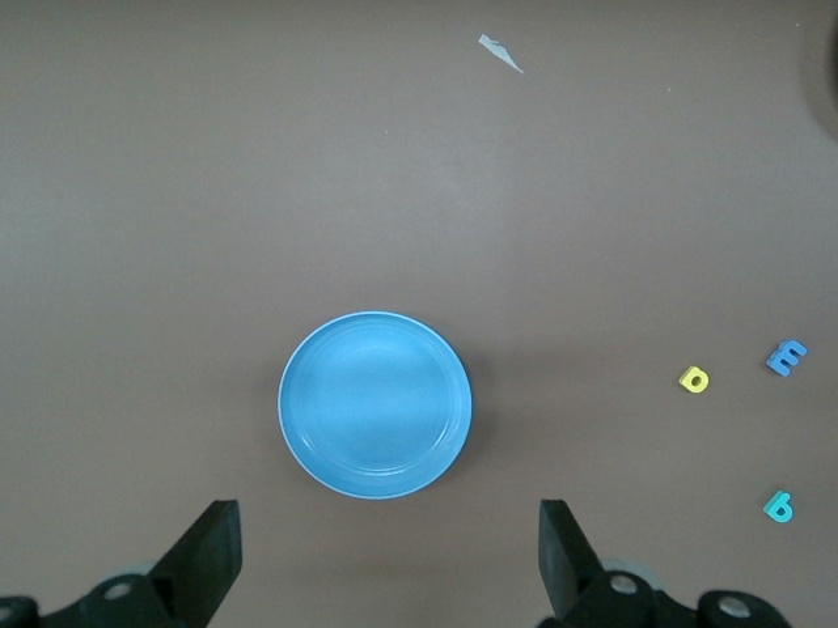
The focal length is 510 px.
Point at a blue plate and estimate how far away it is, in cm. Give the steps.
Position in the image: (373, 404)
Edges: (278, 405), (470, 405)
Size in the image = 470 - 278 = 192 px
Actual size ~ 19.7 cm
Distance = focal length * actual size / size in the image = 510 * 19.7 / 192 = 52.3 cm
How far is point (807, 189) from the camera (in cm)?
51.5
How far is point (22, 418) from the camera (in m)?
0.545
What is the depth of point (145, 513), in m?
0.558
